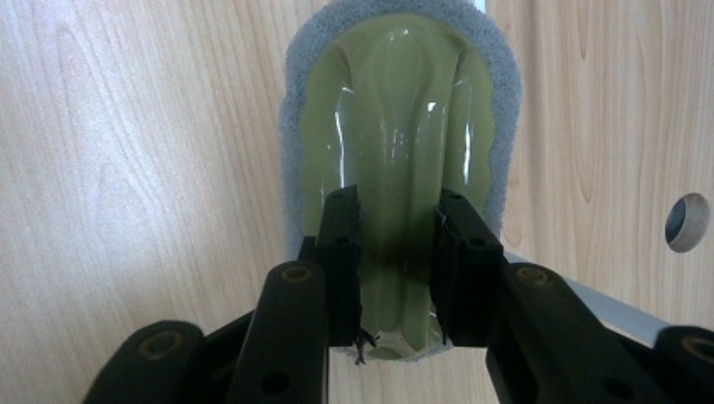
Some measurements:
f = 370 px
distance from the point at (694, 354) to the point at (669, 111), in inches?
Just about 11.4 in.
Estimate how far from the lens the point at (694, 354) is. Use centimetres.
Its depth is about 5.6 cm.
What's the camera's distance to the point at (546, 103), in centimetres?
23.4 cm, roughly.
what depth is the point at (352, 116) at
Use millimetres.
About 92 mm.
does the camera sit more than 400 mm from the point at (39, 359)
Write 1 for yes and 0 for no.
0
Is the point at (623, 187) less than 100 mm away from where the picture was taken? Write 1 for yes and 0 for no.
0
